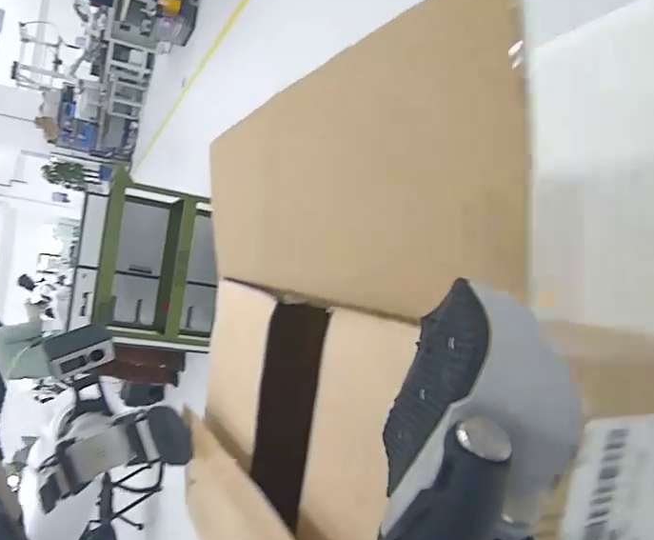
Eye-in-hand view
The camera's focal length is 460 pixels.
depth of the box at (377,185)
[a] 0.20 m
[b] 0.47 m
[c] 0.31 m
a
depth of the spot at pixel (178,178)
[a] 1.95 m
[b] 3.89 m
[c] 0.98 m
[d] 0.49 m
b
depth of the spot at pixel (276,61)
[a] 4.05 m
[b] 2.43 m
b
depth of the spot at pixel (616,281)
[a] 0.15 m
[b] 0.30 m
b
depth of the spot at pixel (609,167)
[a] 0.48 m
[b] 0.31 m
b
